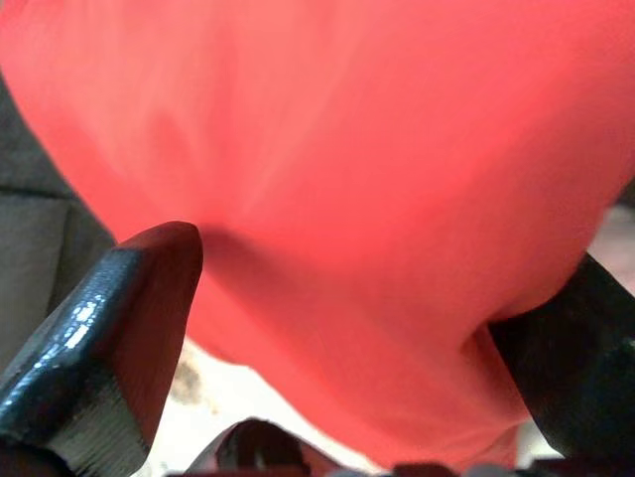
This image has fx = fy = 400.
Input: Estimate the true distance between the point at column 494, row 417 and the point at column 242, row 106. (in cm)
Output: That's roughly 8.6 cm.
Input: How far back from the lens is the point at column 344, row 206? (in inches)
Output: Estimated at 2.8 in.
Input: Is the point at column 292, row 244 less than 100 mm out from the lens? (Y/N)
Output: Y.
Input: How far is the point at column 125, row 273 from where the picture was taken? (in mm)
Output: Around 66 mm.
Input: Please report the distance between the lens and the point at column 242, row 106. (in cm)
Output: About 8.7 cm from the camera.
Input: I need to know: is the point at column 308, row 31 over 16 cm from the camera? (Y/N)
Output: N.
